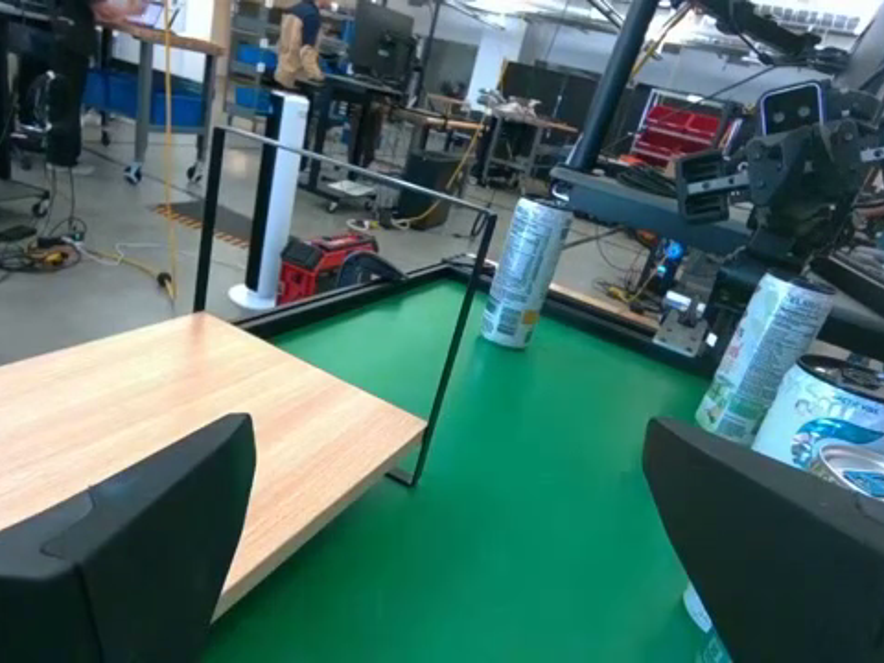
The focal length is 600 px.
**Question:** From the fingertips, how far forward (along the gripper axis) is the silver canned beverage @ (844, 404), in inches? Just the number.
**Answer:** 5.8

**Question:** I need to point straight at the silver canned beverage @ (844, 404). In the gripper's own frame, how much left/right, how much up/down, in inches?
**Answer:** 7.6 to the right, 2.6 down

